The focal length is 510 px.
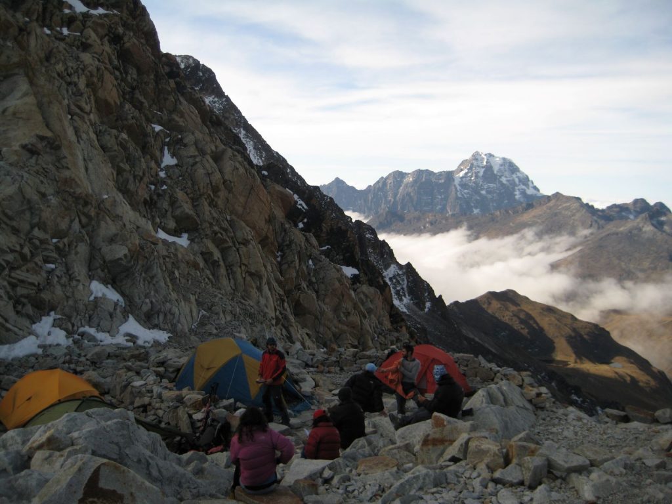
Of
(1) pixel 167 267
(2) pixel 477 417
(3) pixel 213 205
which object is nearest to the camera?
(2) pixel 477 417

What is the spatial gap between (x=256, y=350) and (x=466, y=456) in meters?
9.36

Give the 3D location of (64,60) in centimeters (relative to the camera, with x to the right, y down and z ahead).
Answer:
(-1414, -1000, 2672)

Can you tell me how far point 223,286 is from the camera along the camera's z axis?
3091 cm

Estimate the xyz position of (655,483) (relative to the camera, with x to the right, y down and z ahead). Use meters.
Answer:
(4.84, 3.51, 7.76)

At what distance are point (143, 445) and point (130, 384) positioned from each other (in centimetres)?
803

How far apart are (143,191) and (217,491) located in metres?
23.8

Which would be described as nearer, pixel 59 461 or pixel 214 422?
pixel 59 461

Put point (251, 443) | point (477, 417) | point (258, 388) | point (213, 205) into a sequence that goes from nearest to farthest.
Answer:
1. point (251, 443)
2. point (477, 417)
3. point (258, 388)
4. point (213, 205)

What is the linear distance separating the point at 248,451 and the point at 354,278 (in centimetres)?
6141

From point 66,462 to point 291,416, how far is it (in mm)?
9594

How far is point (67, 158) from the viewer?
74.4 feet

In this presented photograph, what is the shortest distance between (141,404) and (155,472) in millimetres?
7738

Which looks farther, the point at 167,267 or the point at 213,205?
the point at 213,205

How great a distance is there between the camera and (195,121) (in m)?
39.6

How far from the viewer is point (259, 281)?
3544 cm

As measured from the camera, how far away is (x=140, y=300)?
2244 cm

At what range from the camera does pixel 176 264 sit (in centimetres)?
2708

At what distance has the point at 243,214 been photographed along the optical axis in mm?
39031

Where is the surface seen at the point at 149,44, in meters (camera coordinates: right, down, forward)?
(-14.54, -16.12, 39.94)

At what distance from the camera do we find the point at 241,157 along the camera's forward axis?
4356 cm

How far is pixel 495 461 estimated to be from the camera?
842 centimetres
